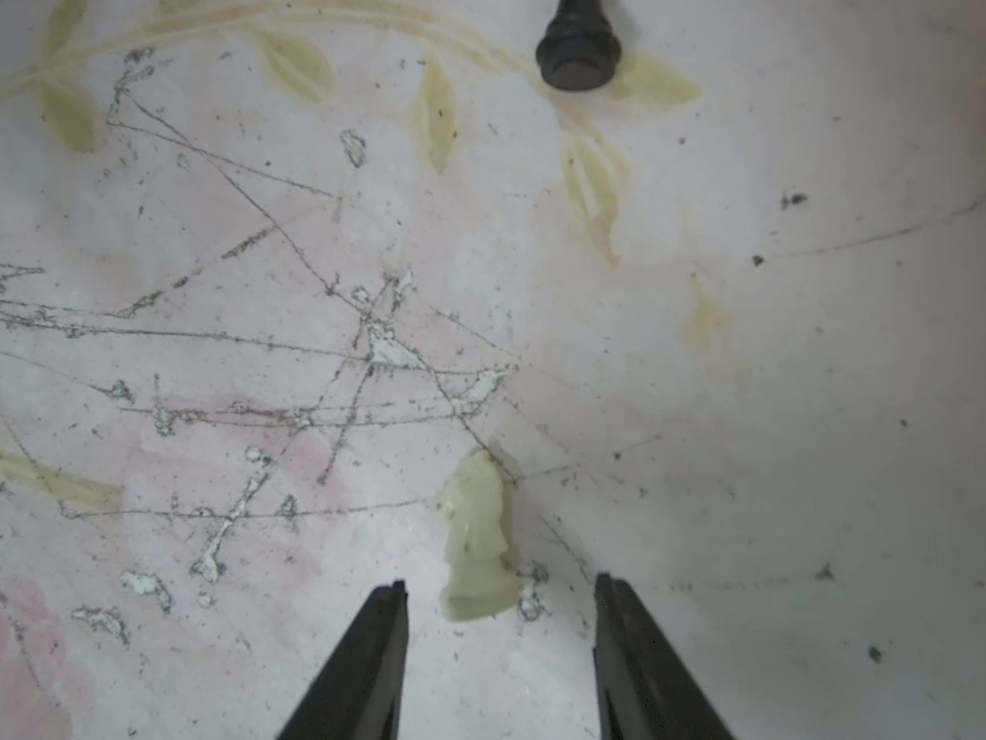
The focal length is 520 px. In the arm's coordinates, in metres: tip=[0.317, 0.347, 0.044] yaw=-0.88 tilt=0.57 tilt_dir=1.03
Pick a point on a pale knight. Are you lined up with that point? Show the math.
Pale knight: pixel (477, 546)
Where the gripper would land: (514, 568)
Error right in the image ≈ -0.008 m
Error up in the image ≈ 0.004 m
Image right, in the arm's axes = (cos(yaw), sin(yaw)) = (cos(-0.88), sin(-0.88)) = (0.637, -0.771)
Image up, in the arm's axes = (-sin(yaw), cos(yaw)) = (0.771, 0.637)
Move = error right × image right + error up × image up = -0.008 × (0.637, -0.771) + 0.004 × (0.771, 0.637) = (-0.002, 0.009) m
New position = tip + move = (0.317, 0.347) + (-0.002, 0.009) = (0.315, 0.356) m
Distance to move = √((-0.002)² + 0.009²) = 0.009 m
Lined up (within 0.02 m)? 0.009 < 0.02, so yes
